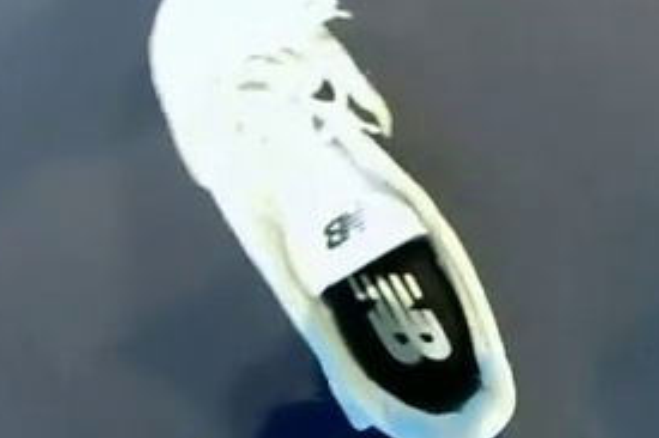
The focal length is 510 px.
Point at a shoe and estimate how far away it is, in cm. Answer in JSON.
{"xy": [279, 120], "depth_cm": 20.6}
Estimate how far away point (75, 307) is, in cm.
27.1
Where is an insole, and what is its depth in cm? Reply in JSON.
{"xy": [401, 319], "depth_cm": 25.1}
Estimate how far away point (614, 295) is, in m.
0.300
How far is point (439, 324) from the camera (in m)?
0.250
